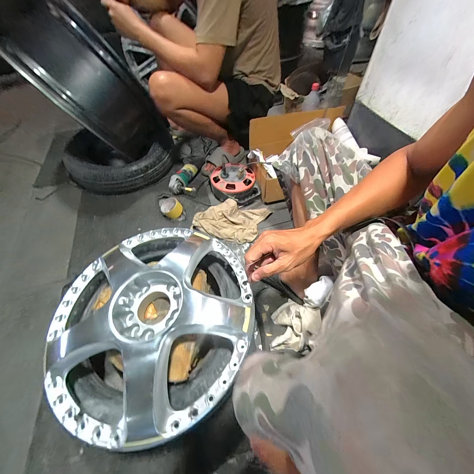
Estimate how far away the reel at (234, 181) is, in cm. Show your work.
Edge pixels: (209, 181), (255, 181)
True span ≈ 21.3 cm
Span in pixels = 255 - 209 = 46 px
Focal length ≈ 200 px
Distance from the camera = focal length * true span / span in pixels = 200 * 21.3 / 46 = 92.6 cm
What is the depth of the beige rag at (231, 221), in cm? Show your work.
Edge pixels: (193, 216), (258, 231)
True span ≈ 28.3 cm
Span in pixels = sqrt((258 - 193)^2 + (231 - 216)^2) = 67 px
Distance from the camera = focal length * true span / span in pixels = 200 * 28.3 / 67 = 84.5 cm
